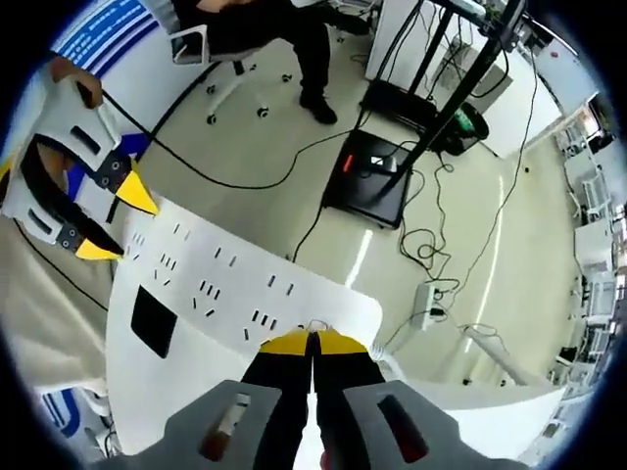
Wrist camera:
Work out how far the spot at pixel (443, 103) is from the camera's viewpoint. roughly 105.1 cm
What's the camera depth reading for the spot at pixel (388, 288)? roughly 85.8 cm
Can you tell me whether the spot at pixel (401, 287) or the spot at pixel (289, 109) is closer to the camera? the spot at pixel (401, 287)
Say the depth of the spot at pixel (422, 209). roughly 92.4 cm
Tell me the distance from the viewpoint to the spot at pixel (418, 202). roughly 92.9 cm
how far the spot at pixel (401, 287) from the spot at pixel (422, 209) roughly 40.5 cm
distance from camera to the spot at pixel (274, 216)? roughly 92.0 cm
